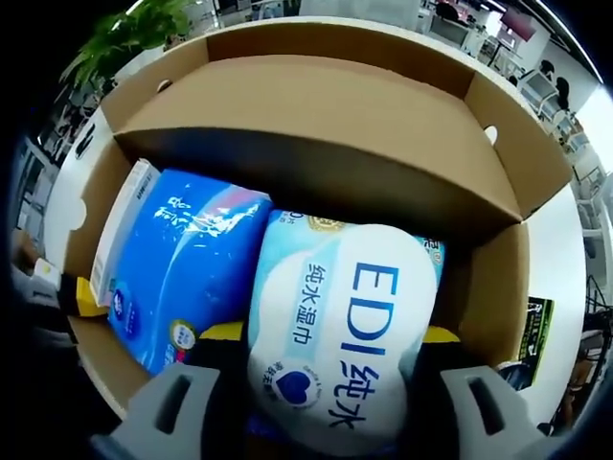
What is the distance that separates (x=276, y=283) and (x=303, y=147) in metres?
0.059

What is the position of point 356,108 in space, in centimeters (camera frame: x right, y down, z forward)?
(1.8, -6.3, 8.6)

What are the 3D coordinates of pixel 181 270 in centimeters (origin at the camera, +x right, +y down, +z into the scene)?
(-7.0, 1.9, 8.3)

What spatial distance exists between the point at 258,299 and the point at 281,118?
0.083m

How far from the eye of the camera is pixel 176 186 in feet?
0.327

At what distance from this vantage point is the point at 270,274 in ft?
0.288

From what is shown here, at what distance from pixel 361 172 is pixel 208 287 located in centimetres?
8.8

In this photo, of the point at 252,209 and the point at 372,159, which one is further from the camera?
the point at 252,209

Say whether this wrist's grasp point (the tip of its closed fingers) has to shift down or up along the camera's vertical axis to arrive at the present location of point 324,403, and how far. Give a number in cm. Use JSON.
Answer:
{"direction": "down", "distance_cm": 2.0}

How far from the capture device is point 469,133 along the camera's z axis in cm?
9.2

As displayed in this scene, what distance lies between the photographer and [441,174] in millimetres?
66

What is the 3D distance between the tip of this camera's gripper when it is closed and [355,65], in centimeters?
20.4

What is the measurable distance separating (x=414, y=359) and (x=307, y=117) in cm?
11.7

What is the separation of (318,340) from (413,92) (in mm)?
168

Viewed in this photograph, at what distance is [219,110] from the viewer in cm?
8.4

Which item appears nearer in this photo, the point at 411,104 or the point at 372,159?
the point at 372,159

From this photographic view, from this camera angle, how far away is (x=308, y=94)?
9.3 cm

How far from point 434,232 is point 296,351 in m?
0.090

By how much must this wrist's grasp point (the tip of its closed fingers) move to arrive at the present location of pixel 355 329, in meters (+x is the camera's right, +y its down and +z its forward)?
(0.003, -0.017, -0.053)

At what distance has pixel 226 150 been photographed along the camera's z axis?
0.289ft

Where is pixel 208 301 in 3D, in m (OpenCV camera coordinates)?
(-0.055, 0.033, 0.085)

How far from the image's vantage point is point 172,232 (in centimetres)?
8.8

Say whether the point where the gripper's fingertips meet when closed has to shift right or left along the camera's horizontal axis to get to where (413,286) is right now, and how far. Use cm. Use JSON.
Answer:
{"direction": "right", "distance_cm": 2.8}

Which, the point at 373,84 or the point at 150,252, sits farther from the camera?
the point at 373,84

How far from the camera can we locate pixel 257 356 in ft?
0.256
